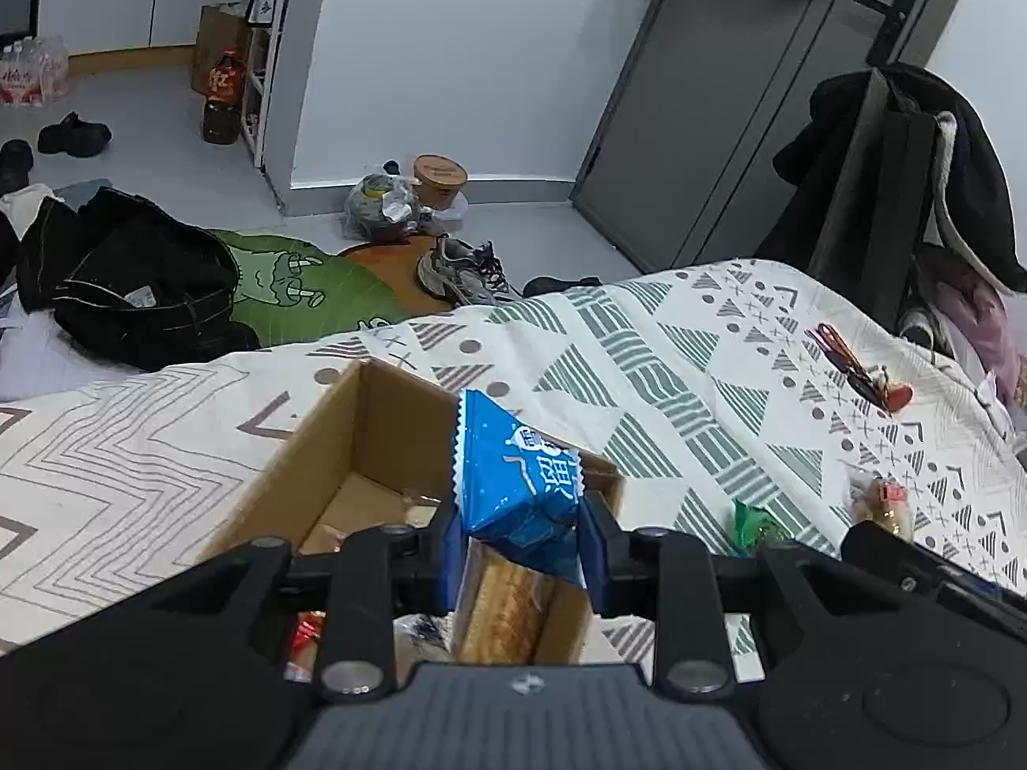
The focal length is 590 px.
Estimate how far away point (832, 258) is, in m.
0.843
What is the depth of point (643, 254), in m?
1.696
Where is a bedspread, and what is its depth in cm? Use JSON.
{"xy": [46, 509], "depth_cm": 25.3}
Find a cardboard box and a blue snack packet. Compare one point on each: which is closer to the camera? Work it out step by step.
Cardboard box: at (371, 449), depth ≈ 34.4 cm
Blue snack packet: at (520, 485), depth ≈ 14.0 cm
Compare the depths: 14.0 < 34.4
Closer: blue snack packet
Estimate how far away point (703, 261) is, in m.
1.530
